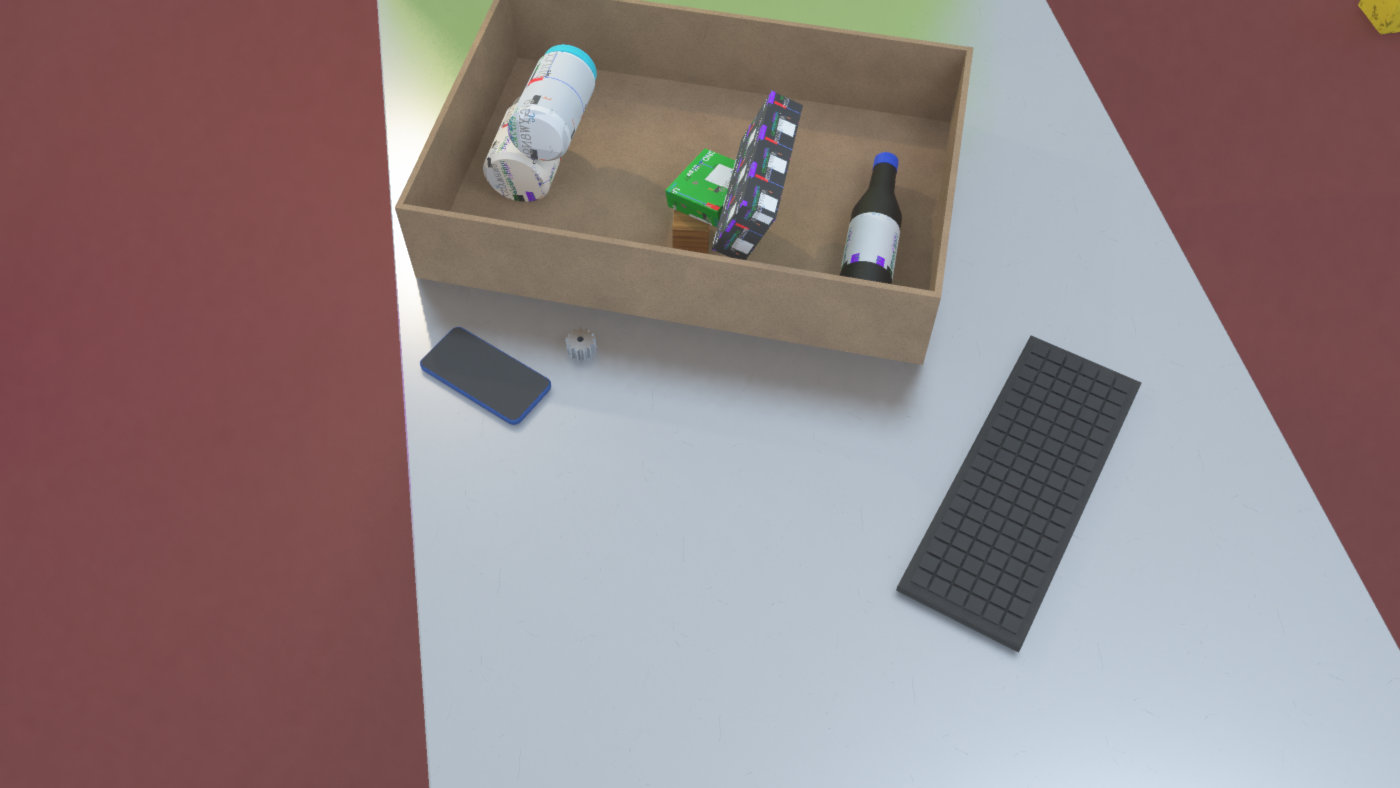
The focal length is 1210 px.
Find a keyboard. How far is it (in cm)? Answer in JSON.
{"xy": [1020, 493], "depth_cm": 125.3}
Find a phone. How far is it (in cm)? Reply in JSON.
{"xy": [486, 375], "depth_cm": 134.1}
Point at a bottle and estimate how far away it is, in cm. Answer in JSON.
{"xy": [874, 226], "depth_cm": 139.3}
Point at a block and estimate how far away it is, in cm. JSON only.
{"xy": [690, 233], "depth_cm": 141.8}
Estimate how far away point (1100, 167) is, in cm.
153.5
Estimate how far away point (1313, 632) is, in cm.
118.3
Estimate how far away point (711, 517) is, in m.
1.252
